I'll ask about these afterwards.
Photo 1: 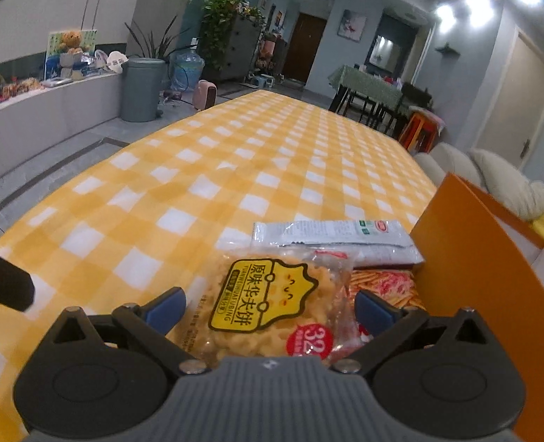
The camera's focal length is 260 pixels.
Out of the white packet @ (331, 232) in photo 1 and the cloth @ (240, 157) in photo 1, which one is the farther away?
cloth
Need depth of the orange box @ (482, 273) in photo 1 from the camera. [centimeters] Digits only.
11.6
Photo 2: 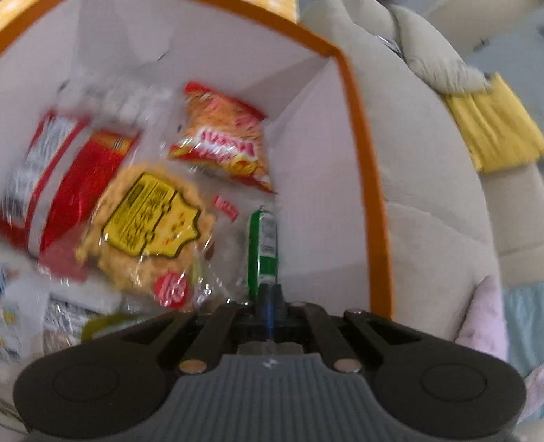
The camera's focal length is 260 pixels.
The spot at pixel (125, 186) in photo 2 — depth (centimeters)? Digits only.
14.4
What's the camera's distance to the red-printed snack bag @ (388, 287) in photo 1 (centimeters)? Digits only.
16.3
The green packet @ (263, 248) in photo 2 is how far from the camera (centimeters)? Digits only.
18.5
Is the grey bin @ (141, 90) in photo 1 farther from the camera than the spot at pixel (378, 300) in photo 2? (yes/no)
yes
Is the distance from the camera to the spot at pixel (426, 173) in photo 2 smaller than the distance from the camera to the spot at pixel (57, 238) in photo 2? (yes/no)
no
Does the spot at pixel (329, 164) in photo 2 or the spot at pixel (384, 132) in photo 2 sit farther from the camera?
spot at pixel (384, 132) in photo 2
